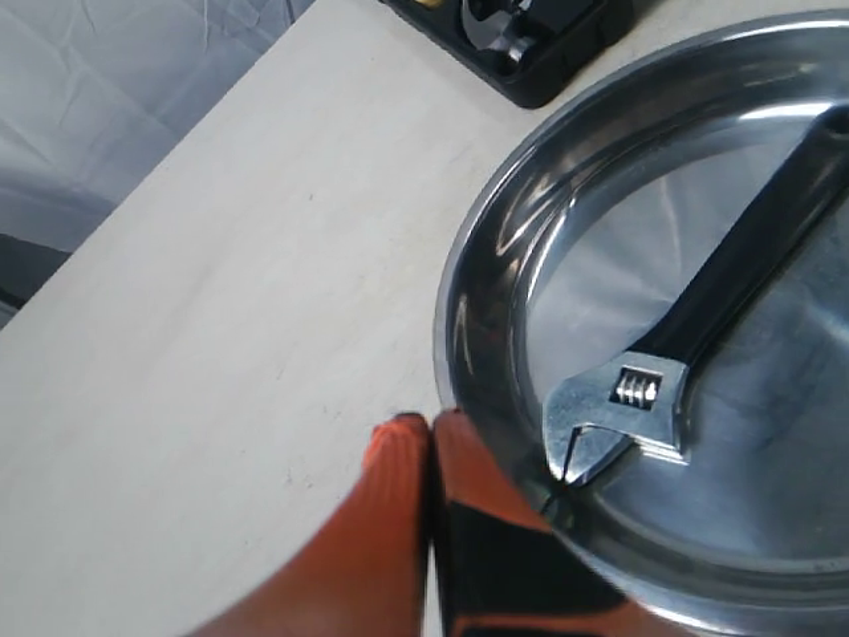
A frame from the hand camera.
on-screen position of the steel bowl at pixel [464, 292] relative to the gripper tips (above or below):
above
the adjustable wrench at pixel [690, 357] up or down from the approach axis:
down
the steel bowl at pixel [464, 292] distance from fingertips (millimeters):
165
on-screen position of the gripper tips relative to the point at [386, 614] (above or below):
above
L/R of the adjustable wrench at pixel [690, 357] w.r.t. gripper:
right
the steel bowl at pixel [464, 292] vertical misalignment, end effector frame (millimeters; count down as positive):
28
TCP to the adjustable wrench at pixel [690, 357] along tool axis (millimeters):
120
